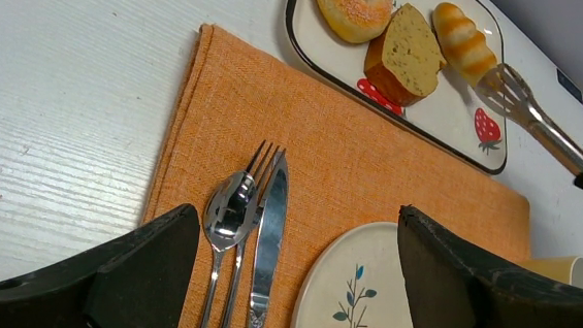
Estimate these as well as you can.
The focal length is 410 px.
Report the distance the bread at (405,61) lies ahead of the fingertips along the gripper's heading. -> 27.7 centimetres
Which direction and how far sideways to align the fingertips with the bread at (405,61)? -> 10.2 centimetres to the right
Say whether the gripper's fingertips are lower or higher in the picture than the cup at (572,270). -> higher
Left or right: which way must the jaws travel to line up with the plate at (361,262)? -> right
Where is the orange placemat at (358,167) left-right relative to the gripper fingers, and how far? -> 4.7 centimetres to the right
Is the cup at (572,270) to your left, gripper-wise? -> nope
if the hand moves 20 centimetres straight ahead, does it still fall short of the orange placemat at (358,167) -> nope
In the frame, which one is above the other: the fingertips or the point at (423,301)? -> the fingertips
